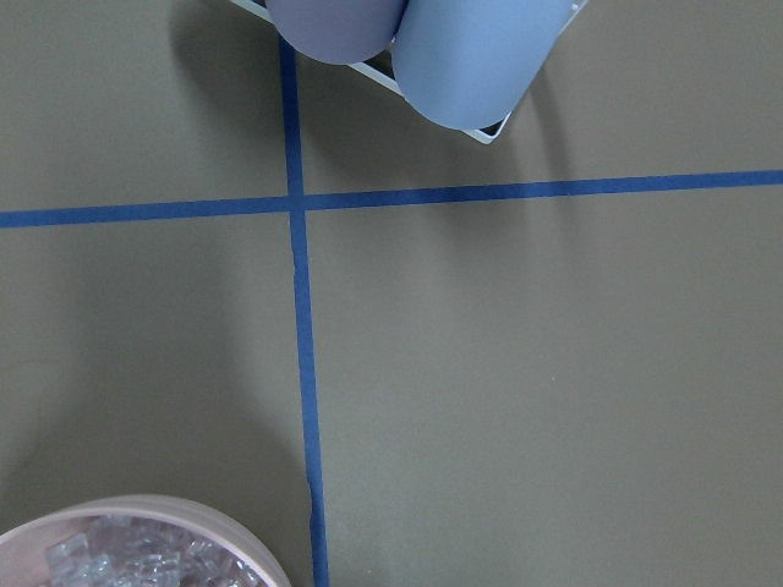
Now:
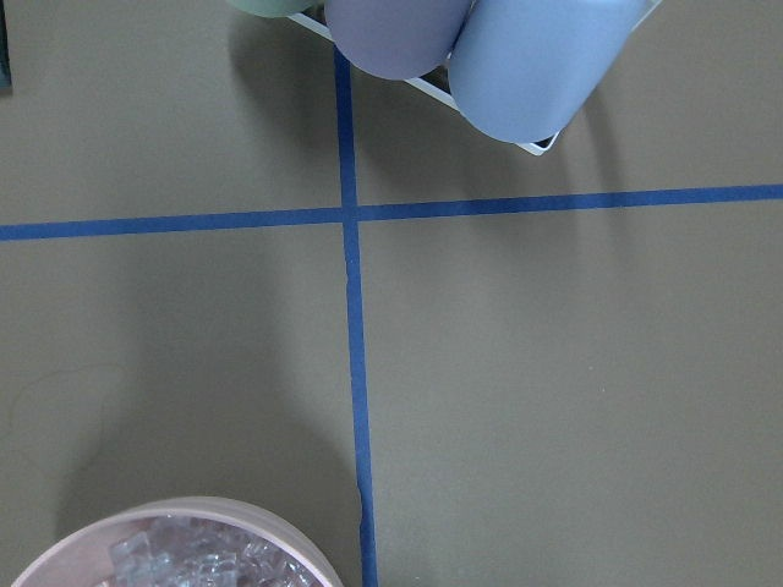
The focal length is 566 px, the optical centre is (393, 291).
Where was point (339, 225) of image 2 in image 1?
[286, 215]
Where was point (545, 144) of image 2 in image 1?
[492, 132]
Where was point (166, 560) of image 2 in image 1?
[106, 562]
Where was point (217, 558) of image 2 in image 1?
[160, 558]
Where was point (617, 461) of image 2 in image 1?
[567, 449]
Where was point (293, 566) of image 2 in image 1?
[240, 564]
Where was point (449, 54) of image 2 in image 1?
[393, 38]
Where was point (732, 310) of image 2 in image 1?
[678, 297]
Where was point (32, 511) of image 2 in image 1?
out of view
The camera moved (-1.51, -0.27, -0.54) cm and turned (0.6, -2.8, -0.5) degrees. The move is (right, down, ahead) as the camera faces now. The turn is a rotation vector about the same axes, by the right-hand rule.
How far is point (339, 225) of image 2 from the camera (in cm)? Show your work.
Match in image 1: (286, 215)
Lens distortion: small
With the camera's turn undone = (286, 215) rotated by (-0.6, 2.8, 0.5) degrees = (315, 221)
Disparity in x = 315 − 339 = -24 px
Pixels from centre = 315 − 393 = -78 px
Depth = (focal length × move right − pixels from centre × move ahead) ÷ disparity = (566 × (-1.51) − (-78) × (-0.54)) ÷ (-24) = (-854.66 − 42.12) ÷ (-24) = -896.78 ÷ (-24) = 37.4 cm
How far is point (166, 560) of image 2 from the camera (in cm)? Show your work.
Match in image 1: (106, 562)
Lens distortion: small
With the camera's turn undone = (106, 562) rotated by (-0.6, 2.8, 0.5) degrees = (136, 561)
Disparity in x = 136 − 166 = -30 px
Pixels from centre = 136 − 393 = -257 px
Depth = (focal length × move right − pixels from centre × move ahead) ÷ disparity = (566 × (-1.51) − (-257) × (-0.54)) ÷ (-30) = (-854.66 − 138.78) ÷ (-30) = -993.44 ÷ (-30) = 33.1 cm
